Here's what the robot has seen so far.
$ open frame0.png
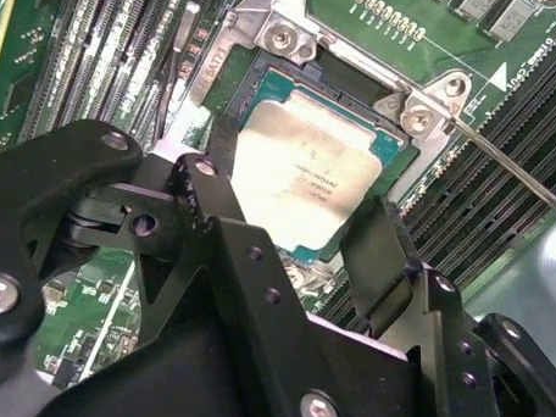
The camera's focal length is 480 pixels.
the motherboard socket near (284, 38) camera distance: 13.1 centimeters
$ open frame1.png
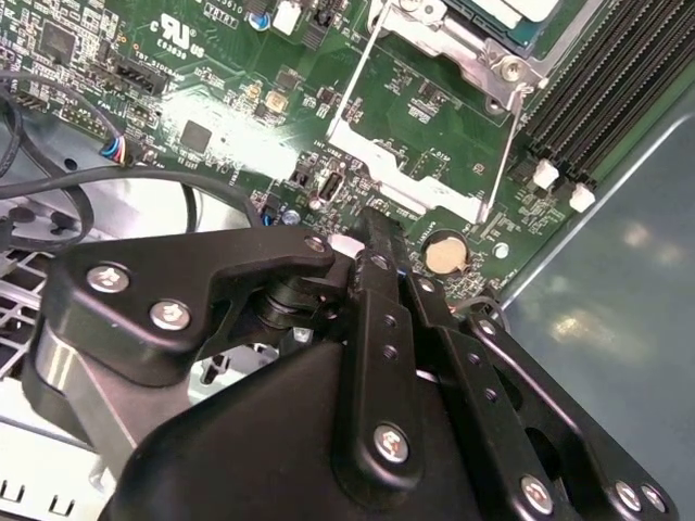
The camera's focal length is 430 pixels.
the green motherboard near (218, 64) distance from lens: 16.8 centimeters
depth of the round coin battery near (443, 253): 20.4 centimeters
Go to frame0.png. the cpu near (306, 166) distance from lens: 14.7 centimeters
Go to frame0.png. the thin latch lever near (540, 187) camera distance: 10.9 centimeters
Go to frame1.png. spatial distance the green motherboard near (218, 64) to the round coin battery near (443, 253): 12.7 centimeters
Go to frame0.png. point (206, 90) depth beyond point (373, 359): 5.3 centimeters
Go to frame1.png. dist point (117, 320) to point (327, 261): 6.0 centimeters
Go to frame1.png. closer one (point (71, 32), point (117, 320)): Point (117, 320)
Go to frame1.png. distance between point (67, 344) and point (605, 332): 23.7 centimeters
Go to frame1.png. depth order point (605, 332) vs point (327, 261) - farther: Point (605, 332)
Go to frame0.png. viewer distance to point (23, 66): 12.0 centimeters
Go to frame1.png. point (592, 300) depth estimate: 20.9 centimeters
